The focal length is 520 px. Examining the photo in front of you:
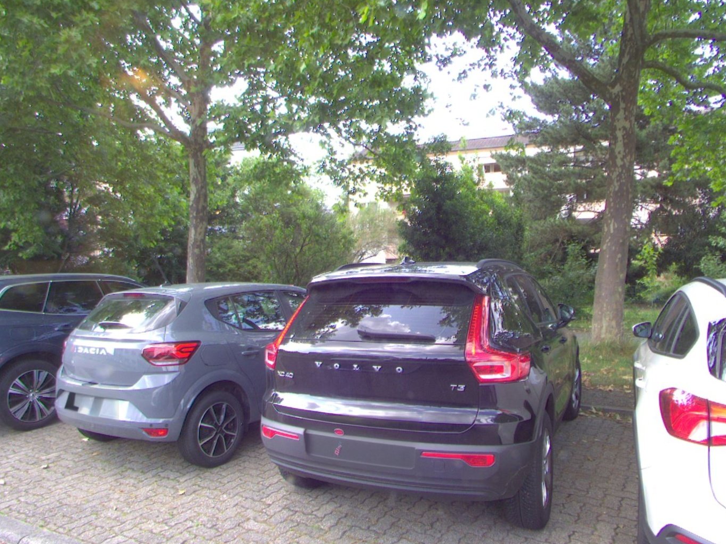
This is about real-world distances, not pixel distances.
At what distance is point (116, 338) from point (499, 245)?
12.6m

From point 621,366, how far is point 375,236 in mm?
22895

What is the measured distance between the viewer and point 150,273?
3355 cm

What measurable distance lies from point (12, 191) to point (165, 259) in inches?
838

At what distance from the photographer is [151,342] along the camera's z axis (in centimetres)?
411

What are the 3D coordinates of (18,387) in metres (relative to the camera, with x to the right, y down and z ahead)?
(-3.66, 1.18, 5.56)

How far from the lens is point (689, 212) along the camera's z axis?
2415 centimetres

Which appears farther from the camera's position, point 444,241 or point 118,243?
point 118,243

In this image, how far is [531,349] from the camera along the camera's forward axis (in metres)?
2.95

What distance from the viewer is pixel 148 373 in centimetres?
405

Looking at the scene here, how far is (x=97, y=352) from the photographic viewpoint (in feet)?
14.0

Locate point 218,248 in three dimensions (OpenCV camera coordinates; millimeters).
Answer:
(-9526, -1475, 34929)

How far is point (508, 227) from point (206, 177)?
8338mm

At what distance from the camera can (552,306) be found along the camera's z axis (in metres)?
4.95

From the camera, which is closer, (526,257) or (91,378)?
(91,378)

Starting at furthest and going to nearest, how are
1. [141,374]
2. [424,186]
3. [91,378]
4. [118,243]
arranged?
[118,243], [424,186], [91,378], [141,374]

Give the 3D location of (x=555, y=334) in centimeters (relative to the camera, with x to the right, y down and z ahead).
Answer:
(149, 47, 401)

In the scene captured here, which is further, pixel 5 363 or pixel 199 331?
pixel 5 363

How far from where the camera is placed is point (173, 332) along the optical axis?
166 inches

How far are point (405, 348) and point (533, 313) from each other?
137 centimetres

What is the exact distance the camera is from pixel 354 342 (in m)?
2.95

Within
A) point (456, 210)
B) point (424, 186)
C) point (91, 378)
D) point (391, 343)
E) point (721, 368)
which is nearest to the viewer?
point (721, 368)

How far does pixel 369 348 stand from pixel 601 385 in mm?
5024
